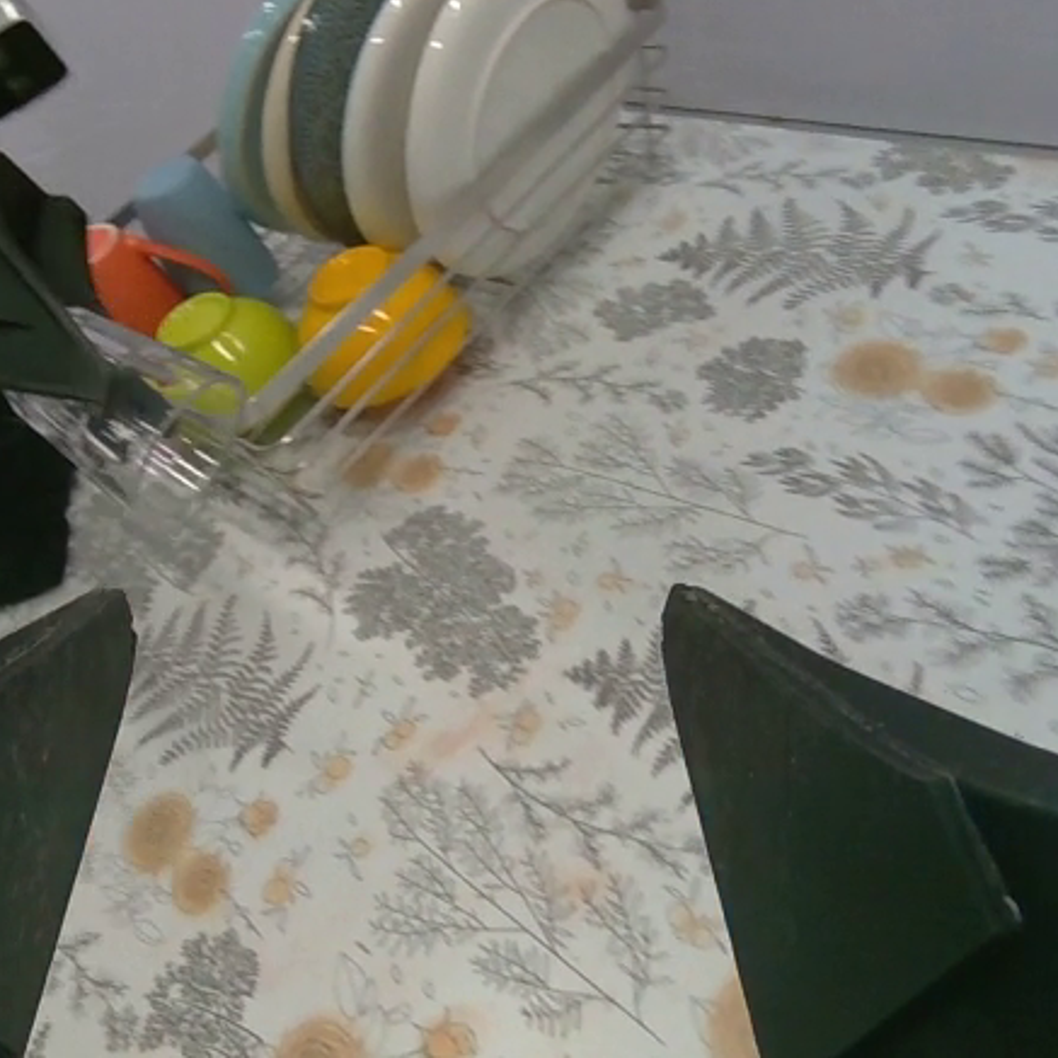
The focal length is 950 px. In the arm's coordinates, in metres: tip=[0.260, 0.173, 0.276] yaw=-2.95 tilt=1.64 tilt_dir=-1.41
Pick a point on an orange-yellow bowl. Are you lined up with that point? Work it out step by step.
Orange-yellow bowl: pixel (422, 320)
Spot straight below the gripper: (686, 1043)
Gap right in the image ≈ -0.069 m
Gap up in the image ≈ 0.369 m
Image right, in the arm's axes = (cos(yaw), sin(yaw)) = (cos(-2.95), sin(-2.95)) = (-0.982, -0.190)
Image up, in the arm's axes = (-sin(yaw), cos(yaw)) = (0.190, -0.982)
Move = gap right × image right + gap up × image up = -0.069 × (-0.982, -0.190) + 0.369 × (0.190, -0.982) = (0.138, -0.349) m
New position = tip + move = (0.260, 0.173) + (0.138, -0.349) = (0.398, -0.176) m
Distance to move = √(0.138² + (-0.349)²) = 0.375 m
Lined up (within 0.02 m)? 0.375 ≥ 0.02, so no
